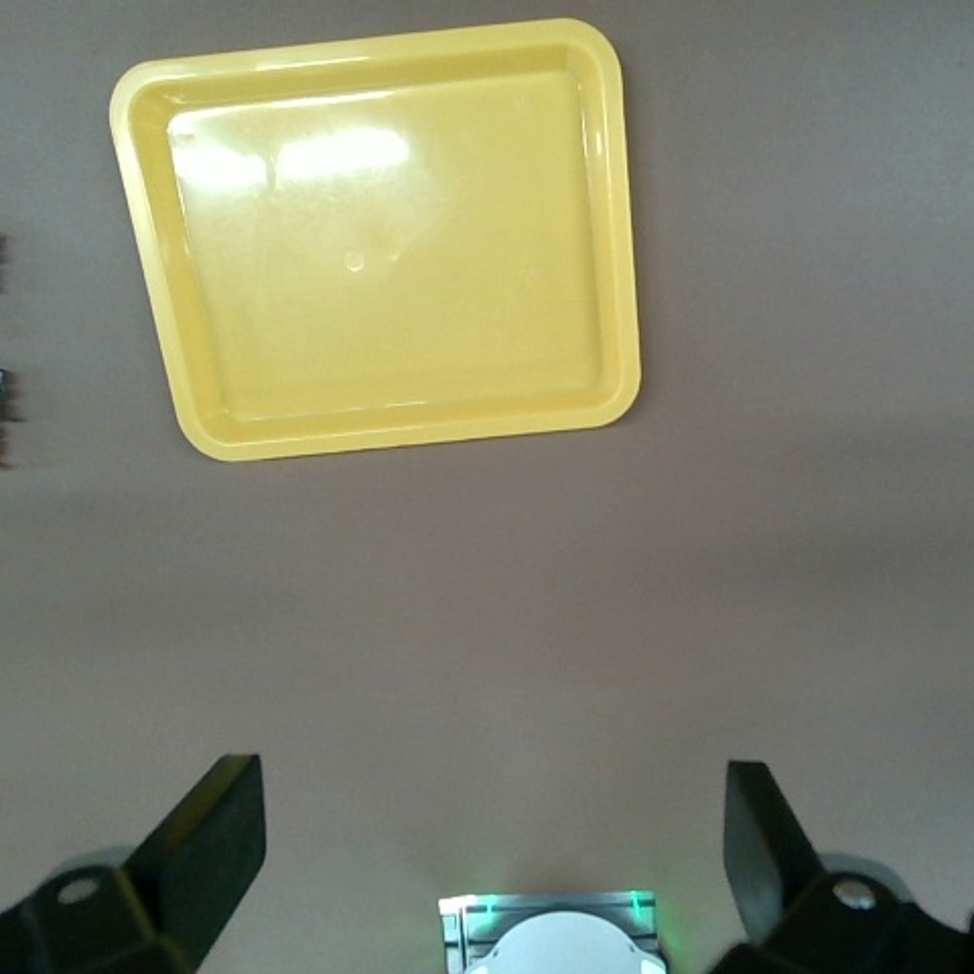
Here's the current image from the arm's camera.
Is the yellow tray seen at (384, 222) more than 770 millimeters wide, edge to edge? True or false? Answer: False
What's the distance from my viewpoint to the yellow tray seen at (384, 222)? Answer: 55.0 centimeters
